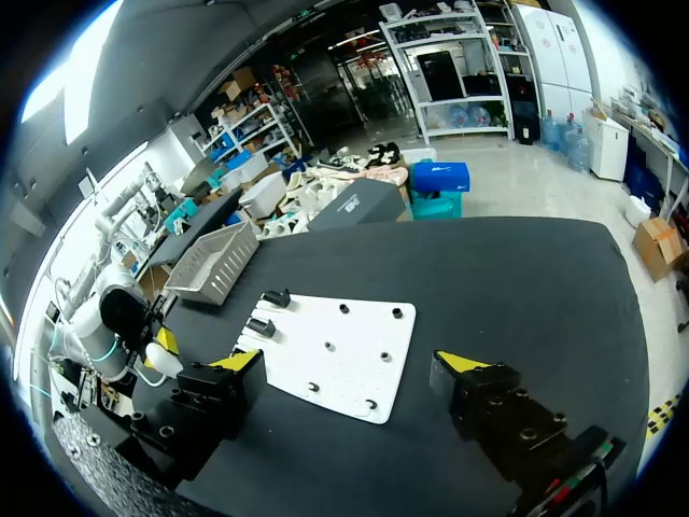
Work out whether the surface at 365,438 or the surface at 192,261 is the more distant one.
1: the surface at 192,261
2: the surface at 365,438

1

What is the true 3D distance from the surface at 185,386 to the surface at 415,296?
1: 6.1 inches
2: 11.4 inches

2

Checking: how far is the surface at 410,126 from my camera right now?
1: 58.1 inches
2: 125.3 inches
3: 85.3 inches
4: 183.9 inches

2

